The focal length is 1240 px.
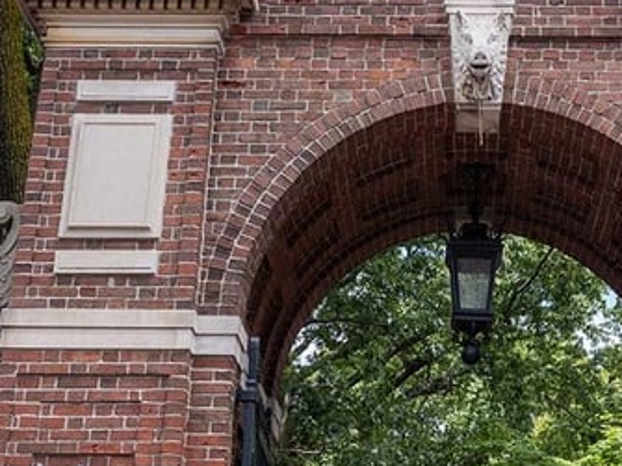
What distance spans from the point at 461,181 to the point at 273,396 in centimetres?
237

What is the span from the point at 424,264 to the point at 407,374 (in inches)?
108

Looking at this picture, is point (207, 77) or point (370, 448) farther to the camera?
point (370, 448)

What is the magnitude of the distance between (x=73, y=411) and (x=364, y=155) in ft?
8.40

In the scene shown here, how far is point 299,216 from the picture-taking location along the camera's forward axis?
29.1 feet

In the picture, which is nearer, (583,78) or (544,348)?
(583,78)

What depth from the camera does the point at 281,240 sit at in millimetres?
8871

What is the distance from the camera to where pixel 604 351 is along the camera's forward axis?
21884 millimetres

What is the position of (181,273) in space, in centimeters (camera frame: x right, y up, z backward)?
(-79, -25, -782)

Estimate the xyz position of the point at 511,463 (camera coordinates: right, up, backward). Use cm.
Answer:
(287, -331, -1772)

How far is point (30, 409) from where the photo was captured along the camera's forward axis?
25.2 feet

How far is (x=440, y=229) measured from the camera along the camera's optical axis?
33.9ft

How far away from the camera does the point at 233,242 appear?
799 cm

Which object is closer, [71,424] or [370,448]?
[71,424]

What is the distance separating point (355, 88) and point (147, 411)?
2.47m

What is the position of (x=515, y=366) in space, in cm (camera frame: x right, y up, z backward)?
(321, -211, -1940)

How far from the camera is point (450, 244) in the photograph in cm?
891

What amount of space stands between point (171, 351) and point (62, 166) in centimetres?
145

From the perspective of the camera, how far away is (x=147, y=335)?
771 cm

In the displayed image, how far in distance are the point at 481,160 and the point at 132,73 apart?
2.56 m

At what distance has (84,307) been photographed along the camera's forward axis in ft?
25.7
